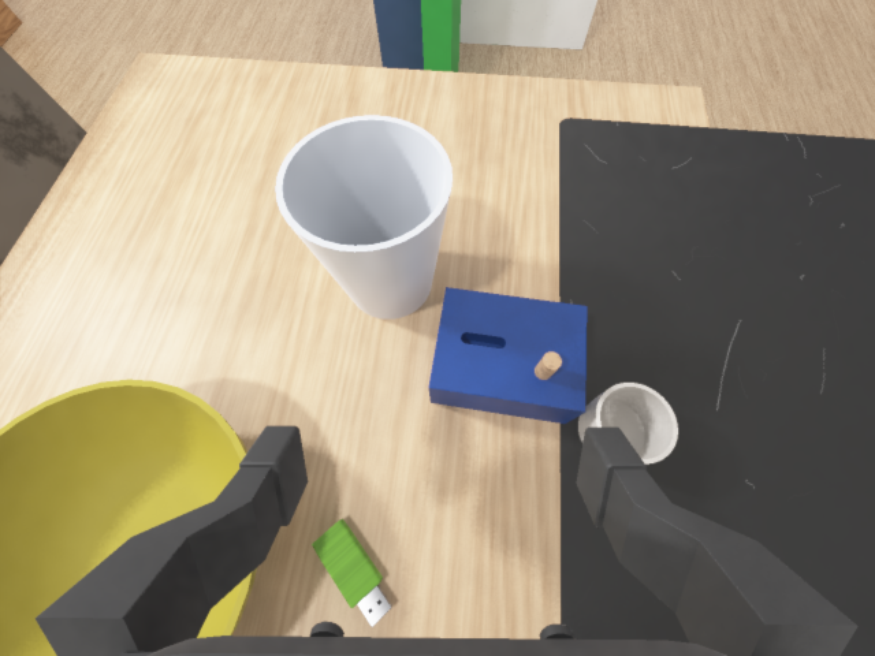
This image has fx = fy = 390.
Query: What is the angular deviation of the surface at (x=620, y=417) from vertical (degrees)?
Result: 90
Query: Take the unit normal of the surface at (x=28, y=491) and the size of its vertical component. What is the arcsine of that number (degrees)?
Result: 36
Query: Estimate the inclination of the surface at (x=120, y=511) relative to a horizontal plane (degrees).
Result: 0
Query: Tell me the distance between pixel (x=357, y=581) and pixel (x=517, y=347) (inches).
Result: 5
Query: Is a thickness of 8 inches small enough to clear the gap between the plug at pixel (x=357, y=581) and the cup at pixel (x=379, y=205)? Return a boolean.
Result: False
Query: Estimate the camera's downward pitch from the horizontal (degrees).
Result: 67
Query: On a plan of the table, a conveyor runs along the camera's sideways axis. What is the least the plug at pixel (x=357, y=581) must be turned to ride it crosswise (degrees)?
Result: 38
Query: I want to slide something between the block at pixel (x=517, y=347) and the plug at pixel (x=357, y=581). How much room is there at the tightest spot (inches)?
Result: 3
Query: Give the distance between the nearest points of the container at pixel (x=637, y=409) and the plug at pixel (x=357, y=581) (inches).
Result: 5
